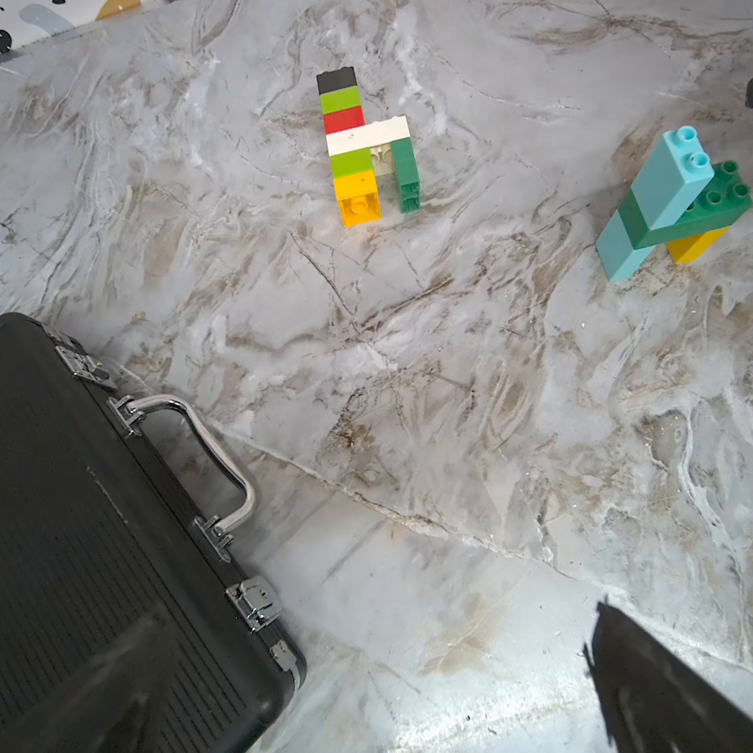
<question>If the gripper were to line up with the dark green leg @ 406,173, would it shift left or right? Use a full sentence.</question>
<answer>With respect to the fingers, the dark green leg @ 406,173 is located on the right.</answer>
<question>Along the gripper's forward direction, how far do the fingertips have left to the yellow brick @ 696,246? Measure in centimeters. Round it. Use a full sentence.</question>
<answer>In the gripper's forward direction, the gap from the tips to the yellow brick @ 696,246 measures 24 cm.</answer>
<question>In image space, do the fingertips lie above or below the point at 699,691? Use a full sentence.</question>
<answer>The fingertips appear above the point at 699,691 in the image.</answer>
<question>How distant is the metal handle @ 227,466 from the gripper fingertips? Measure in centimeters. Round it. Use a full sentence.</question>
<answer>Measured at the fingertips, my distance to the metal handle @ 227,466 is 23 cm.</answer>
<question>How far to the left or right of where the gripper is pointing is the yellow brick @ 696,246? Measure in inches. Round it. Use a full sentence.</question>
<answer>The TCP must translate sideways to align with the yellow brick @ 696,246, by 9 in right.</answer>
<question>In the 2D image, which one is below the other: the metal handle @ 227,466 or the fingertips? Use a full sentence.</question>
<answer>The fingertips appear below the metal handle @ 227,466 in the 2D image.</answer>
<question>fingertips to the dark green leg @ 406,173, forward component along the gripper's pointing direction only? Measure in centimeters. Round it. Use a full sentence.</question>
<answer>The approach-axis offset between the TCP and the dark green leg @ 406,173 is 29 cm.</answer>
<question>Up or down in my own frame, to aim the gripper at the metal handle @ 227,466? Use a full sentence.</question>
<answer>In the end effector's frame, pointing straight at the metal handle @ 227,466 requires the gripper to move down.</answer>
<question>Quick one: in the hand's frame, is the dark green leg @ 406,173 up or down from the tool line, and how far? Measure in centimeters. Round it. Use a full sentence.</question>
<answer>For the arm to point straight at the dark green leg @ 406,173, its up/down shift in the gripper frame is 8 cm up.</answer>
